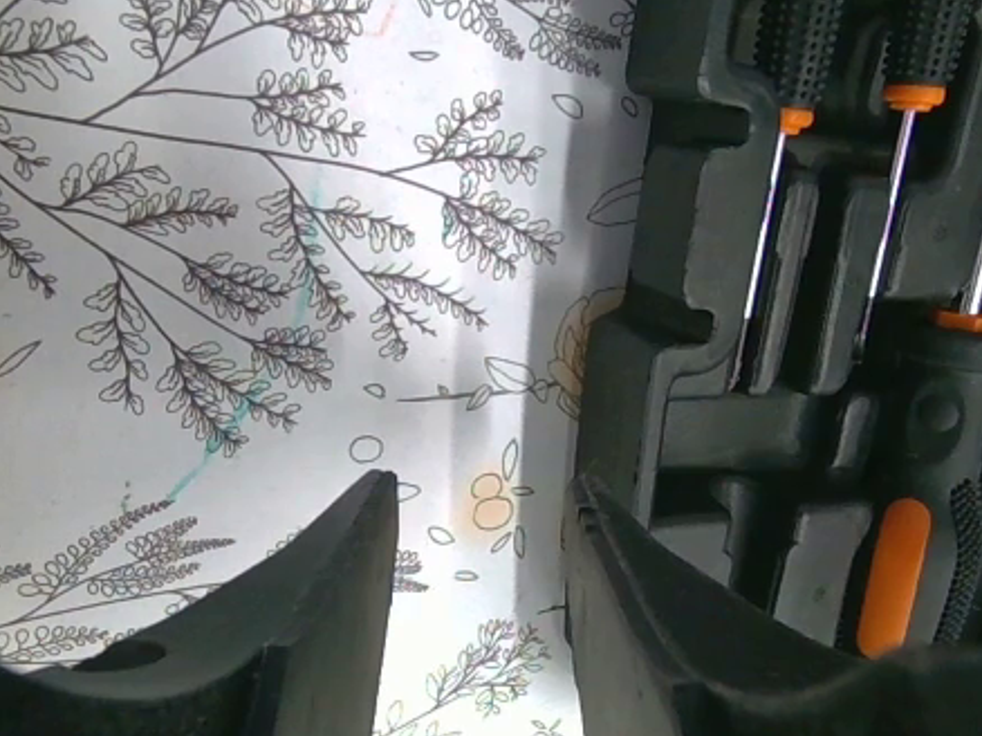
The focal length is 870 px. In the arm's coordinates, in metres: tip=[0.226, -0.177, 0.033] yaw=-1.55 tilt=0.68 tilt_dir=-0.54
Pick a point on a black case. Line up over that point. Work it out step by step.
Black case: at (749, 479)
Spot straight below the gripper: (426, 438)
Offset right in the picture: about 0.069 m
Offset up in the picture: about -0.014 m
Picture right, in the arm's axes = (cos(yaw), sin(yaw)) = (cos(-1.55), sin(-1.55)) = (0.021, -1.000)
Picture up, in the arm's axes = (-sin(yaw), cos(yaw)) = (1.000, 0.021)
Move = offset right * picture right + offset up * picture up = 0.069 * (0.021, -1.000) + (-0.014) * (1.000, 0.021) = (-0.013, -0.069) m
Target = tip + move = (0.226, -0.177) + (-0.013, -0.069) = (0.213, -0.246) m
Distance to move = sqrt((-0.013)^2 + (-0.069)^2) = 0.070 m
Lined up to begin with (within 0.02 m)? 0.070 >= 0.02, so no
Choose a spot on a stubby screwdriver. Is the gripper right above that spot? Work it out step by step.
Stubby screwdriver: at (799, 21)
Spot straight below the gripper: (426, 438)
Offset right in the picture: about 0.058 m
Offset up in the picture: about 0.077 m
Picture right, in the arm's axes = (cos(yaw), sin(yaw)) = (cos(-1.55), sin(-1.55)) = (0.021, -1.000)
Picture up, in the arm's axes = (-sin(yaw), cos(yaw)) = (1.000, 0.021)
Move = offset right * picture right + offset up * picture up = 0.058 * (0.021, -1.000) + 0.077 * (1.000, 0.021) = (0.078, -0.056) m
Target = tip + move = (0.226, -0.177) + (0.078, -0.056) = (0.304, -0.233) m
Distance to move = sqrt(0.078^2 + (-0.056)^2) = 0.096 m
Lined up (within 0.02 m)? 0.096 >= 0.02, so no
